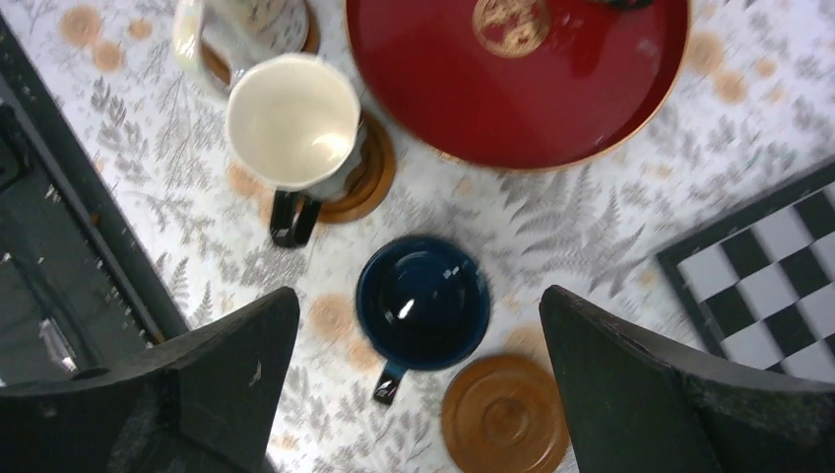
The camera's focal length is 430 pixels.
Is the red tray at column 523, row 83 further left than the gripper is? no
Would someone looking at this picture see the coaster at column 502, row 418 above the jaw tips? No.
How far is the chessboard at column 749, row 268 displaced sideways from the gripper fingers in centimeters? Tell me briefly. 27.3 centimetres right to line up with the chessboard.
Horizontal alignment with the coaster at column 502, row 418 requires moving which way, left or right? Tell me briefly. Right for the coaster at column 502, row 418.
